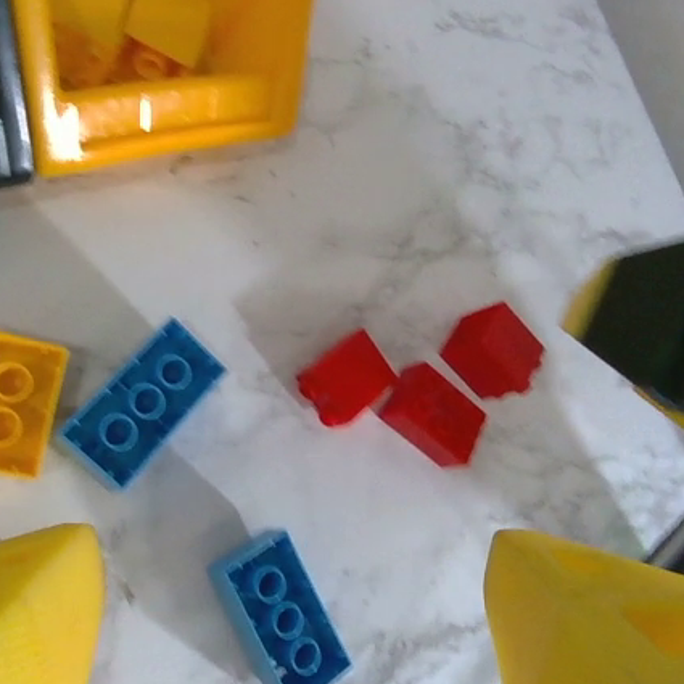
Prompt: Wiping the photo from its left edge toward its right edge, which gets reached sooner, the yellow lego located at (10, 383) or the angled blue lego located at (293, 647)?
Response: the yellow lego

Prompt: A curtain drawn across the picture starting from the right side would cover which first, the yellow brick located at (168, 20) or the yellow lego located at (10, 383)?
Response: the yellow brick

Prompt: From the camera's view, which way would the yellow brick located at (168, 20) have to be slid to move it toward the gripper, right or left?
Response: right

